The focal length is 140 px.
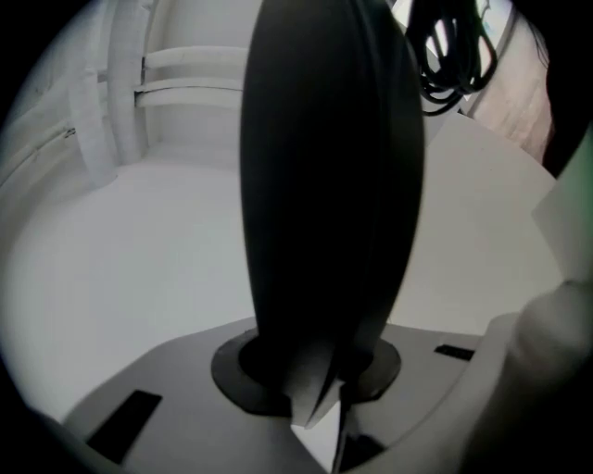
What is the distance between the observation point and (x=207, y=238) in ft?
1.149

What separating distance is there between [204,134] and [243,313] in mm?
961

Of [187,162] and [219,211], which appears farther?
[187,162]

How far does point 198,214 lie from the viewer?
15.01 inches

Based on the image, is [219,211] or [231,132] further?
[231,132]

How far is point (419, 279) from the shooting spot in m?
0.327

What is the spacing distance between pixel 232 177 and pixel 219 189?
0.102m

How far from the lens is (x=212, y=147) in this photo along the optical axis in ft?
2.103

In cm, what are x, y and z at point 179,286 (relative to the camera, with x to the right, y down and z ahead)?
(-27.1, 10.8, 25.5)

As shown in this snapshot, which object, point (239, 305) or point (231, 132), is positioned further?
point (231, 132)

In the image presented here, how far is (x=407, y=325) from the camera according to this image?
325mm

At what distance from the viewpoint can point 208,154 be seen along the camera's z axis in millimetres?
591

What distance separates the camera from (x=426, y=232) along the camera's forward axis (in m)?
0.323

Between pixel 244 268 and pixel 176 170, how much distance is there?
535 millimetres

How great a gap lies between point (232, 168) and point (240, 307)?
0.599m

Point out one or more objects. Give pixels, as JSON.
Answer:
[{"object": "keyboard", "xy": [329, 185]}]

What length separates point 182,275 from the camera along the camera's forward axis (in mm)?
272

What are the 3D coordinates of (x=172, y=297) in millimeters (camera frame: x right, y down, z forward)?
(-276, 129, 236)
